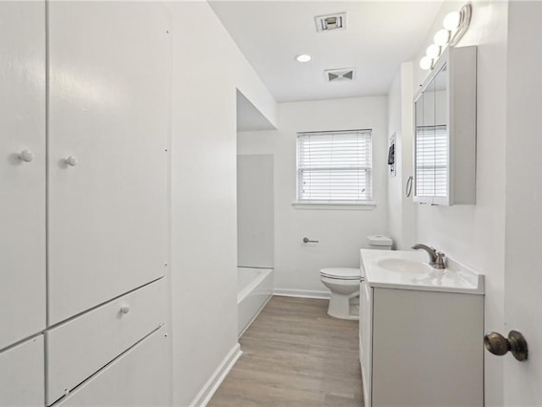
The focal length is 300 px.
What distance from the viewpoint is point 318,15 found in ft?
6.62

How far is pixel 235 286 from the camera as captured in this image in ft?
7.76

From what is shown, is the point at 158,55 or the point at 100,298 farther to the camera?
the point at 158,55

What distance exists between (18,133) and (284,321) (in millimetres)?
2854

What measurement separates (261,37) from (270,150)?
175 cm

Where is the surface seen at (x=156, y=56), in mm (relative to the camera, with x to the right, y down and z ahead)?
(-481, -617, 1265)

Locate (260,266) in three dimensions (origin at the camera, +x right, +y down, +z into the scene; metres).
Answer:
(-0.15, 0.82, 3.94)

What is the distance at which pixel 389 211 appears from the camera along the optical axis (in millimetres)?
3523

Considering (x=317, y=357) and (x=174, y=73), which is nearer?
(x=174, y=73)

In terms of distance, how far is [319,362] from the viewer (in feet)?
7.56

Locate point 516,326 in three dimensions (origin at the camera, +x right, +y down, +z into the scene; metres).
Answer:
(0.54, 0.27, 0.67)

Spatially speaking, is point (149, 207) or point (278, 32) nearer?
point (149, 207)

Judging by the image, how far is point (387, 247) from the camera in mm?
3232

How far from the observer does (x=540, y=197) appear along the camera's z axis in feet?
1.92

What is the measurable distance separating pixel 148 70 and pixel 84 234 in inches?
27.6

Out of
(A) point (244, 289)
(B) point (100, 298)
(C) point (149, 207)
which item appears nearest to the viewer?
(B) point (100, 298)

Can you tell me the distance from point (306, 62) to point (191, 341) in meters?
2.41

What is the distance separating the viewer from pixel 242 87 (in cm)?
253

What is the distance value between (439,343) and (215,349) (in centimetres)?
131

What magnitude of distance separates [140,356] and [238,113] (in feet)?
8.11

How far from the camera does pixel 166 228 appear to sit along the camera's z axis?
53.8 inches

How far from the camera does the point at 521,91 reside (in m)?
0.65

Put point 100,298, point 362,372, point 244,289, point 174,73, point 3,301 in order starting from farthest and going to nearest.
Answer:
point 244,289
point 362,372
point 174,73
point 100,298
point 3,301
